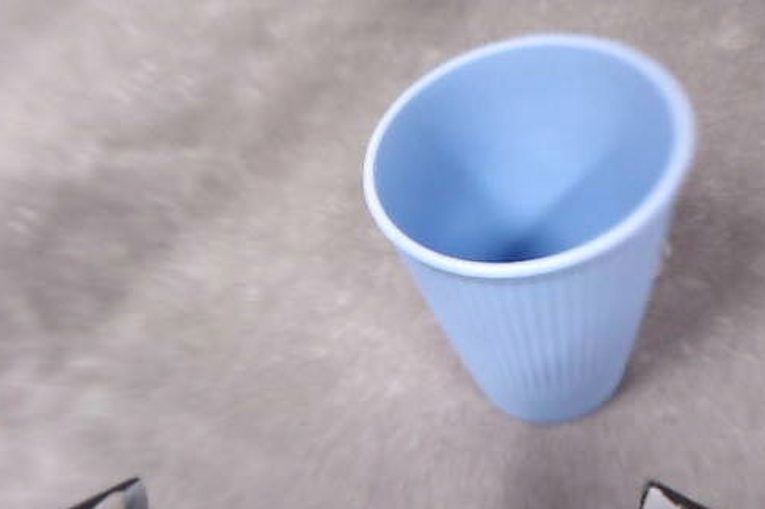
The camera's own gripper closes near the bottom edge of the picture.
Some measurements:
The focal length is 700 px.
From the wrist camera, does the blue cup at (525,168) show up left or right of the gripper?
Right, as far as I can tell.
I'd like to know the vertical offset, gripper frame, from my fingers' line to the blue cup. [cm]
Around 4.8cm up, I think.
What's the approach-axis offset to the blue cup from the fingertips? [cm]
I'd say 12.4cm.
